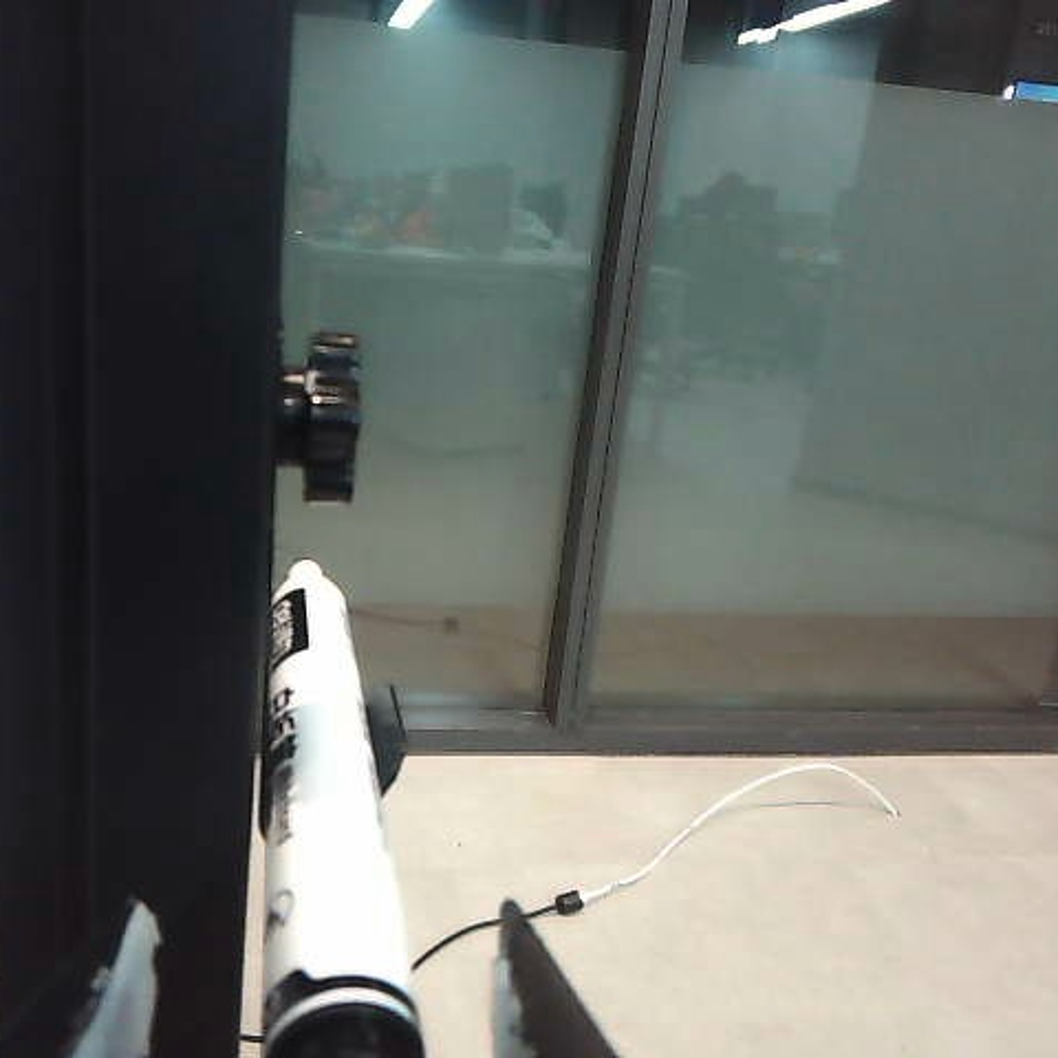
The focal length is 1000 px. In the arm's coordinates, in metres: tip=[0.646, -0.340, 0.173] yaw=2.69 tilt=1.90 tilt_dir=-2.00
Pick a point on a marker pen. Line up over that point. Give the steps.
Marker pen: pixel (325, 827)
Going straight down, the gripper lands at: (324, 950)
Offset right in the image ≈ -0.002 m
Offset up in the image ≈ 0.021 m
Image right, in the arm's axes = (cos(yaw), sin(yaw)) = (cos(2.69), sin(2.69)) = (-0.900, 0.436)
Image up, in the arm's axes = (-sin(yaw), cos(yaw)) = (-0.436, -0.900)
Move = offset right · image right + offset up · image up = -0.002 · (-0.900, 0.436) + 0.021 · (-0.436, -0.900) = (-0.007, -0.020) m
Goal = tip + move = (0.646, -0.340) + (-0.007, -0.020) = (0.639, -0.360) m
Length of the move = √((-0.007)² + (-0.020)²) = 0.021 m
Lined up before moving (within 0.02 m)? 0.021 ≥ 0.02, so no
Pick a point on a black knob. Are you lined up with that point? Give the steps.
Black knob: pixel (325, 413)
Going straight down, the gripper lands at: (324, 950)
Offset right in the image ≈ -0.007 m
Offset up in the image ≈ 0.037 m
Image right, in the arm's axes = (cos(yaw), sin(yaw)) = (cos(2.69), sin(2.69)) = (-0.900, 0.436)
Image up, in the arm's axes = (-sin(yaw), cos(yaw)) = (-0.436, -0.900)
Move = offset right · image right + offset up · image up = -0.007 · (-0.900, 0.436) + 0.037 · (-0.436, -0.900) = (-0.010, -0.036) m
Goal = tip + move = (0.646, -0.340) + (-0.010, -0.036) = (0.636, -0.376) m
Length of the move = √((-0.010)² + (-0.036)²) = 0.037 m
Lined up (within 0.02 m)? 0.037 ≥ 0.02, so no
